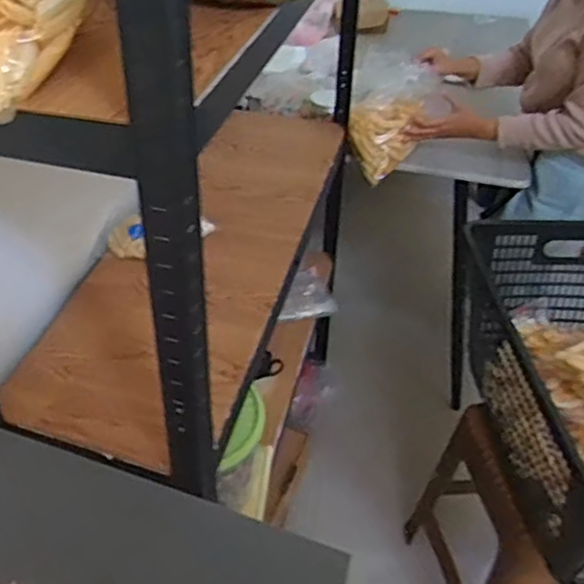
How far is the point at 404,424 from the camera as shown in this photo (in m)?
1.772

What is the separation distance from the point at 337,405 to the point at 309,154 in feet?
2.202

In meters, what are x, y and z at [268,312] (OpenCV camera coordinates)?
(-0.039, 0.025, 0.959)

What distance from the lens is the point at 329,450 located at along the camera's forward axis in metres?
1.679

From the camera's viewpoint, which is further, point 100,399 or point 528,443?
point 528,443

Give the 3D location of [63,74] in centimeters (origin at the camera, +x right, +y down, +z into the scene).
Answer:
(-19.1, -18.1, 50.0)

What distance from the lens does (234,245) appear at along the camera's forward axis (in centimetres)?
104.3

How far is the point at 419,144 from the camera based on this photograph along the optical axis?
54.82 inches

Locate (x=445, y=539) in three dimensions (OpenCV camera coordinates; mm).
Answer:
(282, 469, 1429)

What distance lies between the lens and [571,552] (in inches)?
43.81

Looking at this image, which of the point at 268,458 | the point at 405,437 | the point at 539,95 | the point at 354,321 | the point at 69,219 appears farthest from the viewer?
the point at 354,321

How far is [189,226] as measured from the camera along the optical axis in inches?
21.31

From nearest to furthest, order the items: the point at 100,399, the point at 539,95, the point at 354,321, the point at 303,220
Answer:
the point at 100,399 → the point at 303,220 → the point at 539,95 → the point at 354,321

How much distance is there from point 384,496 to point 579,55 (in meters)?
1.076

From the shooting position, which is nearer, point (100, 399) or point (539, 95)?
point (100, 399)

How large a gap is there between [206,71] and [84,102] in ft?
0.354

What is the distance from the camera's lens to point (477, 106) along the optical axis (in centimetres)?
154.3

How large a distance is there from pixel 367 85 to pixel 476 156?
0.264 metres

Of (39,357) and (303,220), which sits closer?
(39,357)

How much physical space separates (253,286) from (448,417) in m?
0.980

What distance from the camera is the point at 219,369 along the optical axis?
2.850ft

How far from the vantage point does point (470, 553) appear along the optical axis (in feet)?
4.608

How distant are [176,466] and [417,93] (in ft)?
3.020
